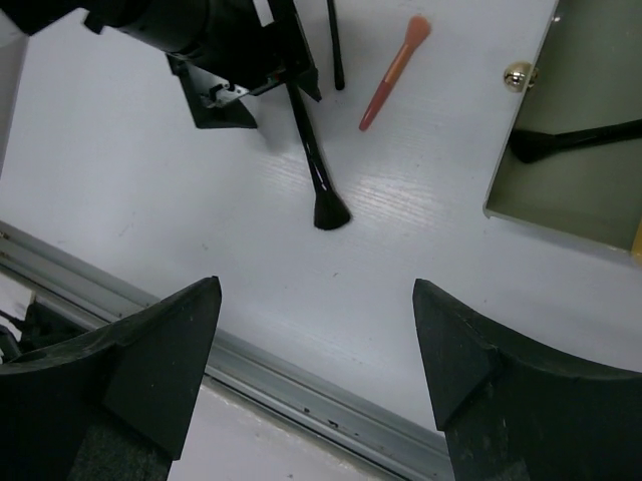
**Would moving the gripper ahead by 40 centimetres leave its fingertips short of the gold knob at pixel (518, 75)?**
No

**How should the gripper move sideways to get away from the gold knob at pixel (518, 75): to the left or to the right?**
Left

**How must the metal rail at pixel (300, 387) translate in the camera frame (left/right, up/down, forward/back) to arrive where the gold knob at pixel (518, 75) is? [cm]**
Right by 17.3 centimetres, up by 28.4 centimetres, back by 13.4 centimetres

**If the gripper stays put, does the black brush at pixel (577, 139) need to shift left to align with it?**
Yes

